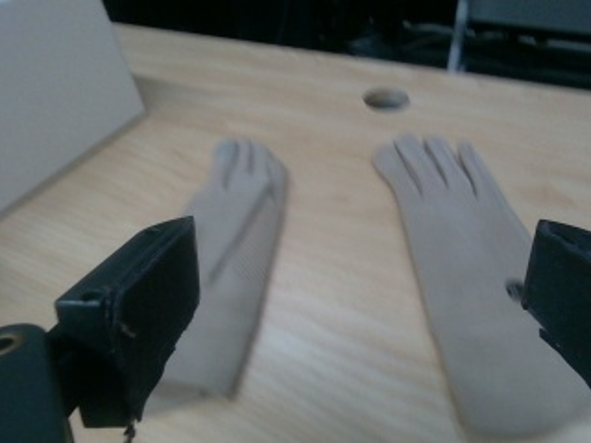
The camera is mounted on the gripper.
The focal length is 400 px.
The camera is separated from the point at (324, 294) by 26 cm.
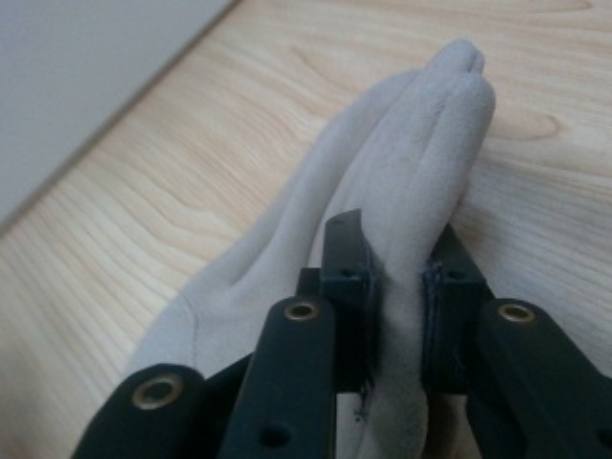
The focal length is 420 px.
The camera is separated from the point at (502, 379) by 6 cm.
